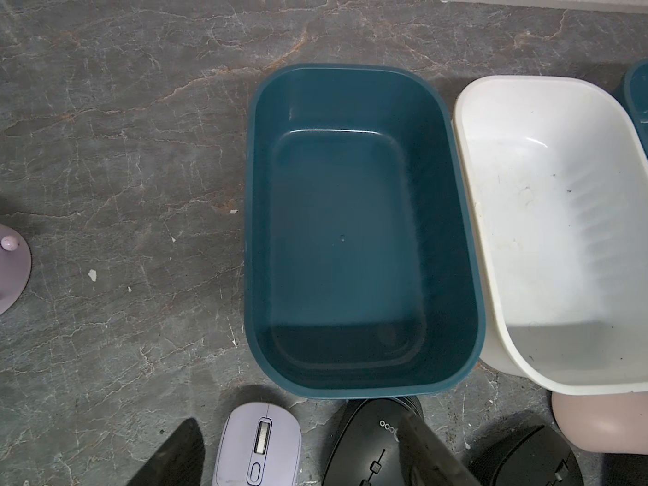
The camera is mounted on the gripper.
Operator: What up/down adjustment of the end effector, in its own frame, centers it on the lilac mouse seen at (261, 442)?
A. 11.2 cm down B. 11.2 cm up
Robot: A
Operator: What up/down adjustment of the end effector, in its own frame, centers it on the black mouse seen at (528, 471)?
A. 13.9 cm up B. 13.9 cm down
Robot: B
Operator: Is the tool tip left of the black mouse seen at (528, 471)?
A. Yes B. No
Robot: A
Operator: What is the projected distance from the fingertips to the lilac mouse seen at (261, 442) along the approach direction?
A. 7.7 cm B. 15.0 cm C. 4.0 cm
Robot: A
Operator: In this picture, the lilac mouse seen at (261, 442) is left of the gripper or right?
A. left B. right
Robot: A
